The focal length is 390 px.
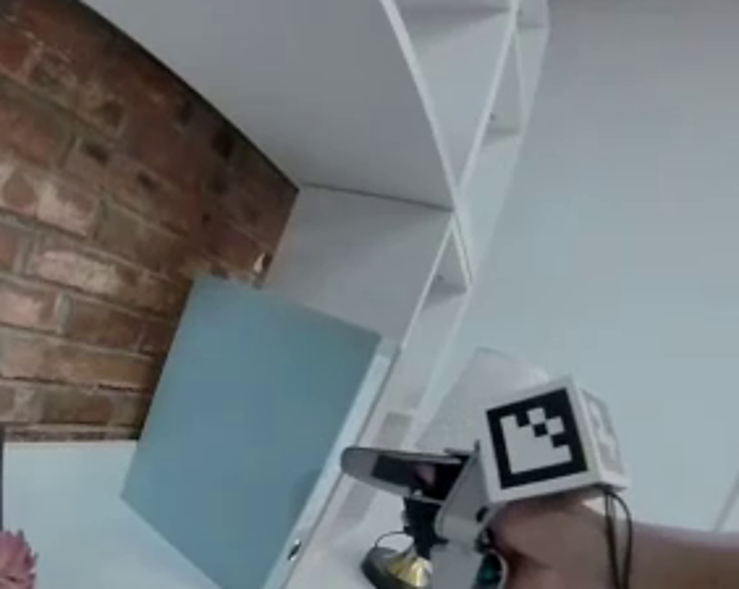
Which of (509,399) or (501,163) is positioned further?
(501,163)

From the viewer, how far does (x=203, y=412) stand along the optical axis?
40.3 centimetres

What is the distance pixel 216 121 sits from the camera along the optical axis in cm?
52.5

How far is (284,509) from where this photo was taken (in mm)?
345

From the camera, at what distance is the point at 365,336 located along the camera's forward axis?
1.225 ft

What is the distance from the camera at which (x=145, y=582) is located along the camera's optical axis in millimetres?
278

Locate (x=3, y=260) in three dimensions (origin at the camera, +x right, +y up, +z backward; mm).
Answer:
(-356, 59, -297)

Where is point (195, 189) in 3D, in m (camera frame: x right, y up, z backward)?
(-0.229, 0.154, -0.518)

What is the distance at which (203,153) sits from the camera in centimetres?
51.7

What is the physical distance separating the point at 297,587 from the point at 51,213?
536 mm

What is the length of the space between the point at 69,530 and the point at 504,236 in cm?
115.9

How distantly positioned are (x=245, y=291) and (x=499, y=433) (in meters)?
0.303

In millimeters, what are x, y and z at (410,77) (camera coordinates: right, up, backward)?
(38, 171, -319)

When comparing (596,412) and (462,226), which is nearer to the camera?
(596,412)

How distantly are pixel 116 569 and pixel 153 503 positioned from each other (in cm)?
11.4

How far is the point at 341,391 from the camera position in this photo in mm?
364

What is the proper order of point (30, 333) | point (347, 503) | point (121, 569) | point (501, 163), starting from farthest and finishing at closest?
point (501, 163) > point (347, 503) > point (30, 333) > point (121, 569)

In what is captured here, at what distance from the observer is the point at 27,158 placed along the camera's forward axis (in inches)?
11.99

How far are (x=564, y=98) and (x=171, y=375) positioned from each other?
1.319 meters

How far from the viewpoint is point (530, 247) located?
110.7 cm

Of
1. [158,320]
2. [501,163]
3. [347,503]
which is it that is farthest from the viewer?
[501,163]

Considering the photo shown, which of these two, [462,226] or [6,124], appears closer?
[6,124]

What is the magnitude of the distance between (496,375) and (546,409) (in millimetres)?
327
